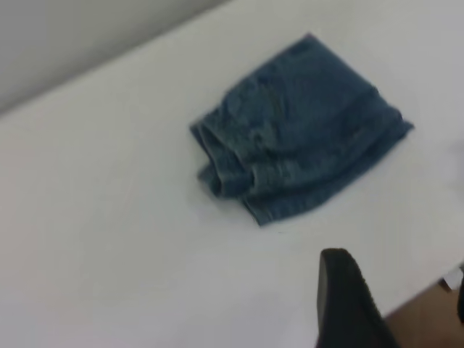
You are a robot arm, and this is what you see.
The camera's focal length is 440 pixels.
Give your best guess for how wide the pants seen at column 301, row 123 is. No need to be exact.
Approximately 244 mm
